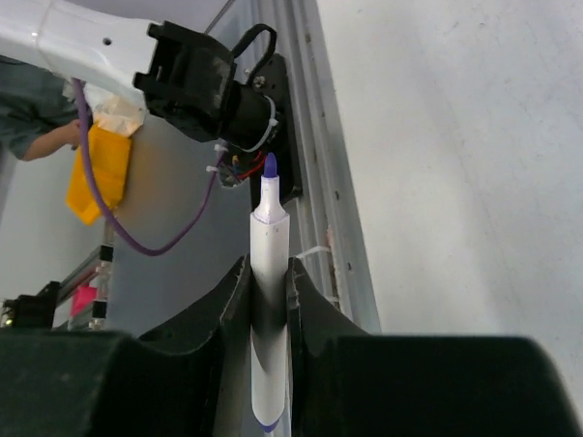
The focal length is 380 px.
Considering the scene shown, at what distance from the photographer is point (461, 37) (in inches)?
11.26

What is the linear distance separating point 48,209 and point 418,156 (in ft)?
8.277

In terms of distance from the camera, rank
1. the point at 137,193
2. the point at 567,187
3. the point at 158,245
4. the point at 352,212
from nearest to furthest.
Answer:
the point at 567,187
the point at 352,212
the point at 158,245
the point at 137,193

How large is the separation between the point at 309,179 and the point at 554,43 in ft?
0.696

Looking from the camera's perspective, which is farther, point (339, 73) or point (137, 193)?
point (137, 193)

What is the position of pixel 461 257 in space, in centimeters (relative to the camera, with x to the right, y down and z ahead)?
(11.0, 2.5, 24.5)

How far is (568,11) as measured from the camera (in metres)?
0.235

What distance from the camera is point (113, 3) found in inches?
23.56

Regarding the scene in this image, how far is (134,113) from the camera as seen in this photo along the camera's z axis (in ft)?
2.636

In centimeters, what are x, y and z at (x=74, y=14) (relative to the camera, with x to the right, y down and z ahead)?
(-17.7, -16.7, 30.7)

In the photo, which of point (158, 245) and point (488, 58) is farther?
point (158, 245)

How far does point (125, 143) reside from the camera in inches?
31.75

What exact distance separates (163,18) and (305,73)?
1.180 ft

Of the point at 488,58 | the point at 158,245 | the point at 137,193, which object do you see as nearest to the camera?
the point at 488,58

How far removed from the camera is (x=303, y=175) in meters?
0.383

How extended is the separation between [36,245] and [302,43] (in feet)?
7.562

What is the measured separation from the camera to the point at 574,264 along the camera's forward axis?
20.0 centimetres

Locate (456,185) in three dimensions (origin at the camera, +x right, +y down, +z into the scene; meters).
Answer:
(0.113, -0.023, 0.259)

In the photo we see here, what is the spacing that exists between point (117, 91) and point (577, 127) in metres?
0.347

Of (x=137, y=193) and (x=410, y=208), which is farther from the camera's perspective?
(x=137, y=193)

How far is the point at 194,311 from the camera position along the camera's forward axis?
90 millimetres

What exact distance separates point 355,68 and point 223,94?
128 mm

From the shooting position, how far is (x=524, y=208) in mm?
224
